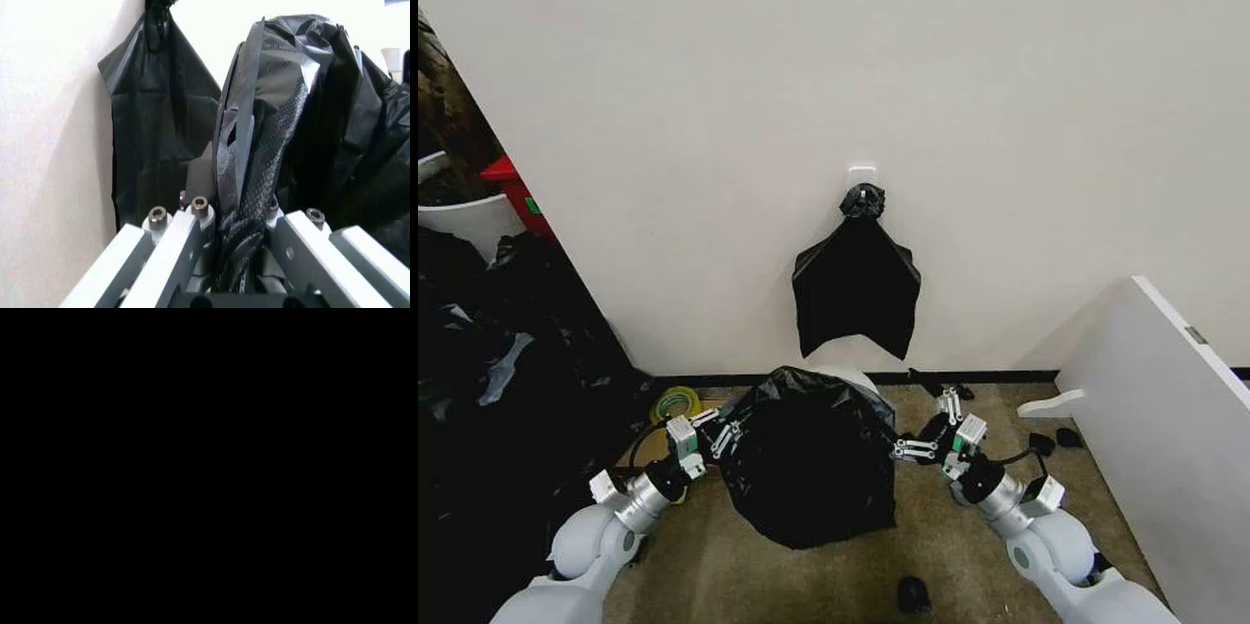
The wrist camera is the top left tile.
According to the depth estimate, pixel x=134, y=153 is 15 inches from the camera.
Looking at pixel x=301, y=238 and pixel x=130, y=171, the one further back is pixel x=130, y=171.
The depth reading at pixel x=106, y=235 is 16 inches.
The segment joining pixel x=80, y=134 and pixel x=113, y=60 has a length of 4 inches.
